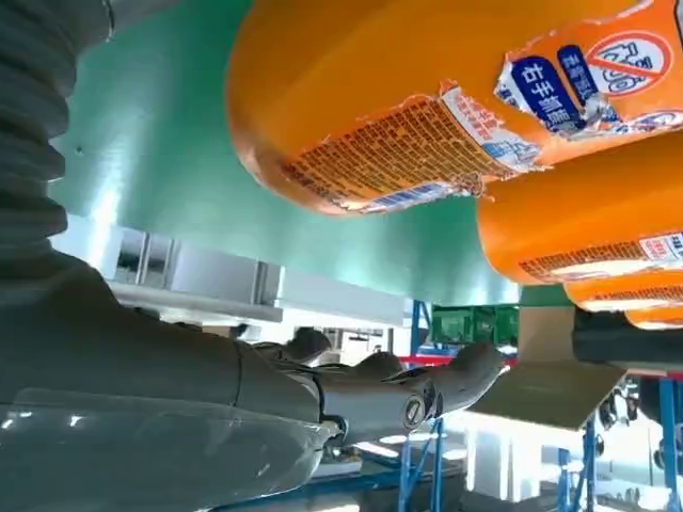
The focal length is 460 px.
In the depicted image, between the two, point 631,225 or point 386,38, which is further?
point 631,225

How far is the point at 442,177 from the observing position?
142 mm

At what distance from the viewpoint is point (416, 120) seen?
121 mm

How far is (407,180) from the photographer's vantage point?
0.147 meters

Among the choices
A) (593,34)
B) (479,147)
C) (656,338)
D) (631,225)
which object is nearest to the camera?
(593,34)

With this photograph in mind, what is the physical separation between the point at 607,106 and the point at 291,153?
3.53 inches

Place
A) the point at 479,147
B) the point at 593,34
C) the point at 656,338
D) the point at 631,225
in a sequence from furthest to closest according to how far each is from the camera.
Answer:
the point at 656,338, the point at 631,225, the point at 479,147, the point at 593,34

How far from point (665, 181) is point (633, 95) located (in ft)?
0.375

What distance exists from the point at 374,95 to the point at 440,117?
0.018 meters

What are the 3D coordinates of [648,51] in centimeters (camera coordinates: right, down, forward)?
(6.1, -4.1, 8.7)

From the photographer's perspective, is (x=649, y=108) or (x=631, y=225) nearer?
(x=649, y=108)

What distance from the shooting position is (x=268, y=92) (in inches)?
5.45

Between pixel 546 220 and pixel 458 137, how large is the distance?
0.126 meters

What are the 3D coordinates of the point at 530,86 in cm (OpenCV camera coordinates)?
(4.3, -3.9, 10.2)

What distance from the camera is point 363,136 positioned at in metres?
0.132

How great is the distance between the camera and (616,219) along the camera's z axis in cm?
20.1

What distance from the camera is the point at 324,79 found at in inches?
4.88

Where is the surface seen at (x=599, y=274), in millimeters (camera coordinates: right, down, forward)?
(142, 10, 242)

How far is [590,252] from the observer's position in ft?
0.725

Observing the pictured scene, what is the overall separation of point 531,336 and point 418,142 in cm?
86.1

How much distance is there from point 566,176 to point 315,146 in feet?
0.458

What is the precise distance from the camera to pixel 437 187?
148 millimetres

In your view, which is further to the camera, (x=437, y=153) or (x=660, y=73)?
(x=437, y=153)
